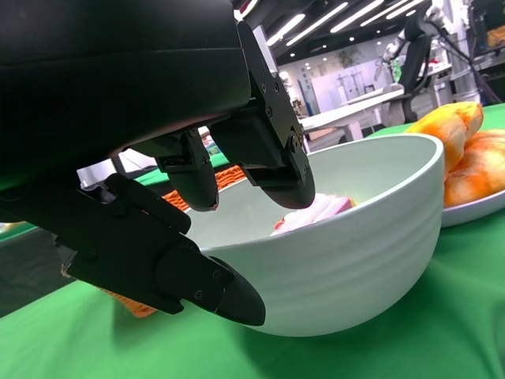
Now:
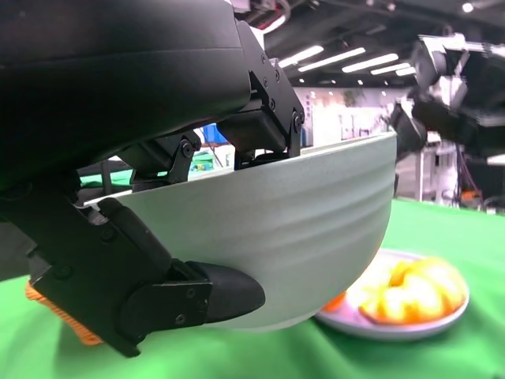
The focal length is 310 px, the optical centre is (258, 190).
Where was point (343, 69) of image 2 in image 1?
[331, 31]
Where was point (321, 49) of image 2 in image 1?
[303, 16]
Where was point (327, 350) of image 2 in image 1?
hidden
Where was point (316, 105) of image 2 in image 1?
[314, 75]
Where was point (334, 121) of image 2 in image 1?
[335, 86]
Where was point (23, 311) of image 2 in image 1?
[74, 308]
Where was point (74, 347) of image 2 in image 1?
[127, 323]
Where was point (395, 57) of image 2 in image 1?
[381, 1]
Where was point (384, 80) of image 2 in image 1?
[376, 29]
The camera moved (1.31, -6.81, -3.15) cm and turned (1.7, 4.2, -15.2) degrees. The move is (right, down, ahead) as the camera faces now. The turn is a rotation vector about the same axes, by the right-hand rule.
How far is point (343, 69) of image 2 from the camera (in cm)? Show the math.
Match in image 1: (331, 31)
Lens distortion: small
With the camera's turn undone = (331, 31) rotated by (-1.7, -4.2, 15.2) degrees = (343, 66)
Parallax in y = 66 - 69 = -3 px, too small to triangulate
Depth ~ 591.1 cm
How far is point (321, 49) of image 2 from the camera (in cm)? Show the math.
Match in image 1: (303, 16)
Lens distortion: small
With the camera's turn undone = (303, 16) rotated by (-1.7, -4.2, 15.2) degrees = (321, 44)
Parallax in y = 44 - 49 = -5 px, too small to triangulate
Depth ~ 590.1 cm
